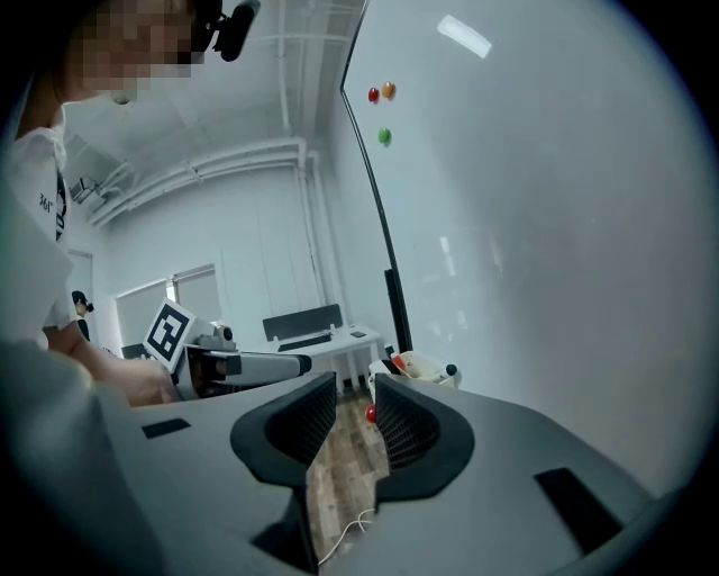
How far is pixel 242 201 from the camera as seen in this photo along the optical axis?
1.68 metres

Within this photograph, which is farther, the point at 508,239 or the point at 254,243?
the point at 254,243

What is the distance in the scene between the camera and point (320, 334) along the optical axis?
164.1 cm

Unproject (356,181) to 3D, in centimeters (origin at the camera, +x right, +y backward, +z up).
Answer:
(-1.1, -131.1, 91.5)

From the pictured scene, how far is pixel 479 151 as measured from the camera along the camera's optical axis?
11.0 cm

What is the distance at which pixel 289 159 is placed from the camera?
1688 millimetres

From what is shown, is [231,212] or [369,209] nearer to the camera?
[369,209]

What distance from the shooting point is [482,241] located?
0.457 feet

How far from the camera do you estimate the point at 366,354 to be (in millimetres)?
1916

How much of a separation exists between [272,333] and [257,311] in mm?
317

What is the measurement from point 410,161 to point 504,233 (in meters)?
0.17

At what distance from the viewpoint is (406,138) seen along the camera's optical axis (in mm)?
193

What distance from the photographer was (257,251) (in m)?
1.72

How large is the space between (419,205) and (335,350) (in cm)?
120.4

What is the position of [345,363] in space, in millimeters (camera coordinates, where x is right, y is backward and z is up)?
(-148, -1894, -894)

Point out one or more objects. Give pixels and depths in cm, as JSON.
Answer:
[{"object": "box", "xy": [422, 368], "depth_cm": 27.6}]

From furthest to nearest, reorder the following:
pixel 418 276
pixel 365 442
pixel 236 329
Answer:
pixel 236 329
pixel 365 442
pixel 418 276

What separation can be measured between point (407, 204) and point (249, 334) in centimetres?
198.8
